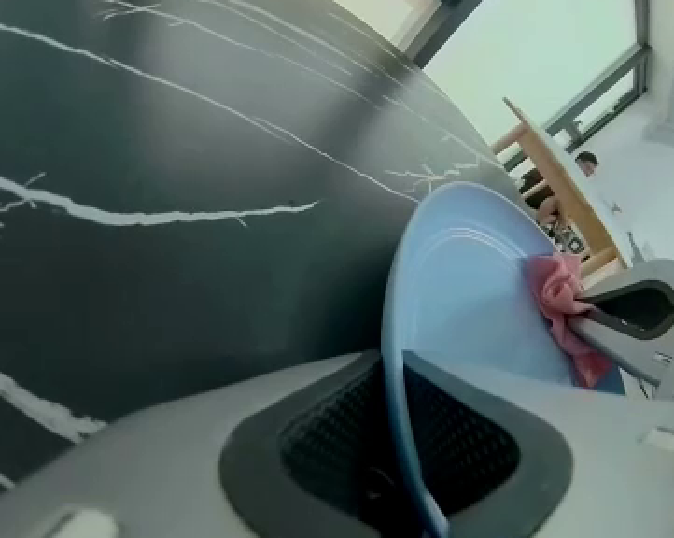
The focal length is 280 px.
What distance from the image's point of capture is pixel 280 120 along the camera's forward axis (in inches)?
6.19

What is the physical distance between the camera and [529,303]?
0.18 metres

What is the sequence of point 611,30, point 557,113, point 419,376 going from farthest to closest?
point 557,113 → point 611,30 → point 419,376

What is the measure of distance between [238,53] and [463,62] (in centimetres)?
125.2

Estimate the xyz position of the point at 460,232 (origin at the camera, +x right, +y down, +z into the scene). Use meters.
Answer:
(0.075, -0.021, 0.160)

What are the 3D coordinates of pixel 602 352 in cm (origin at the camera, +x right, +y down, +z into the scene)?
(18.6, 7.0, 15.1)

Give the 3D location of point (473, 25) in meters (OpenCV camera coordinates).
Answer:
(0.511, -0.953, 0.764)

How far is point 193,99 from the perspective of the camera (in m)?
0.13

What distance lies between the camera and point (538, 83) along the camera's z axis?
1182 millimetres

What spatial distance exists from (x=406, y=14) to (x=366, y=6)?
154 mm

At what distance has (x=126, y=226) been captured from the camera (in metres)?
0.09

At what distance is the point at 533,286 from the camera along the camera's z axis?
0.19 meters

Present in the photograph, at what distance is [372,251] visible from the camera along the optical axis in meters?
0.15

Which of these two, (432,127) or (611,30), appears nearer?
(432,127)

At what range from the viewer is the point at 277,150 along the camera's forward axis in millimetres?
145

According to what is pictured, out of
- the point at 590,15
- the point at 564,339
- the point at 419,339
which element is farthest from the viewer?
the point at 590,15

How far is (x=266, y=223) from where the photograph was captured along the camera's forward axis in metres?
0.12

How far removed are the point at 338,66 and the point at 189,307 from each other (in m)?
0.26

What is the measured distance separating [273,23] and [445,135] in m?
0.22

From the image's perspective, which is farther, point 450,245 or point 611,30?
point 611,30

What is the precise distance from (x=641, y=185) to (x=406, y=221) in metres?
3.68

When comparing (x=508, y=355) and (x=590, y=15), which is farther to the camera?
(x=590, y=15)

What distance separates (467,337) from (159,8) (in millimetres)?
308
